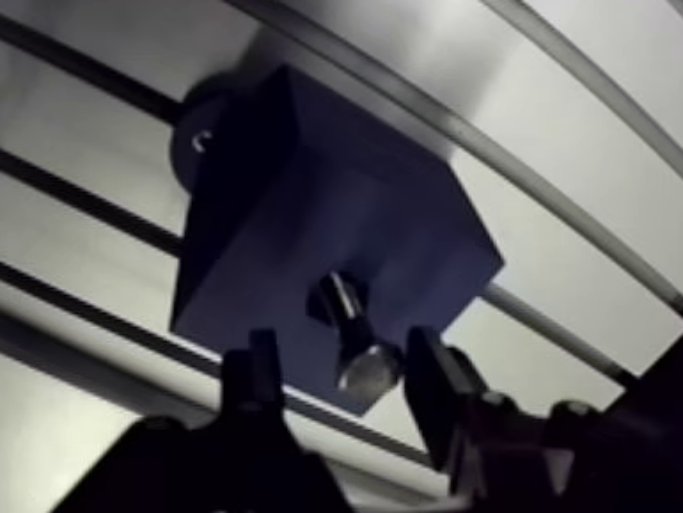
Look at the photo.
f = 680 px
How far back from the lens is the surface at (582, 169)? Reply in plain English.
That's 269 millimeters.
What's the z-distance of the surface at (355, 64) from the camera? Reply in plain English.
241 millimeters from the camera.
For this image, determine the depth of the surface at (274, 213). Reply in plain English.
Maybe 184 millimeters.
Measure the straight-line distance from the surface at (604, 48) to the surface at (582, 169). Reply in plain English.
They're about 51 millimeters apart.
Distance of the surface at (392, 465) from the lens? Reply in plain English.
355 millimeters or so.
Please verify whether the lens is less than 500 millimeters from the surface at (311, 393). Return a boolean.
true
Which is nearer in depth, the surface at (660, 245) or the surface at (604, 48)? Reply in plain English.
That would be the surface at (604, 48).
